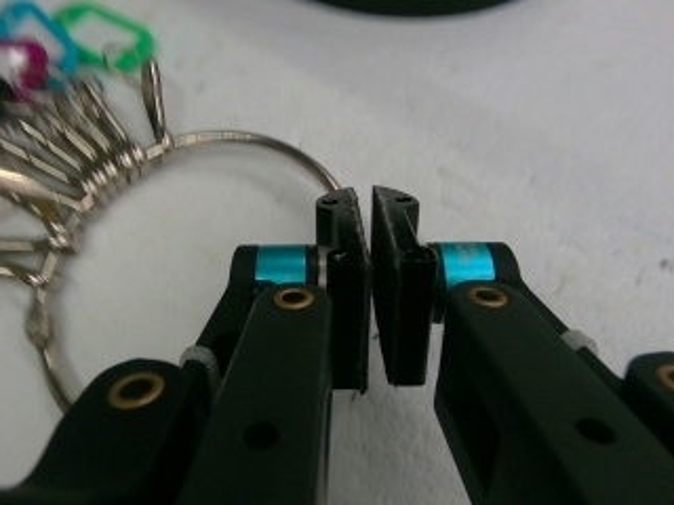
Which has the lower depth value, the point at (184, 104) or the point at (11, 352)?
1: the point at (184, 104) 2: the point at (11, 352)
2
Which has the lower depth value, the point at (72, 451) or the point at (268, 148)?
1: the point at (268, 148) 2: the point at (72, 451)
2
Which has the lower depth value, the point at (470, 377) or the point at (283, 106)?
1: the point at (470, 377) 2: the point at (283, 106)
1
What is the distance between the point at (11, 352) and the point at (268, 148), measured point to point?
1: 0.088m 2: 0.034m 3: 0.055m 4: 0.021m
1
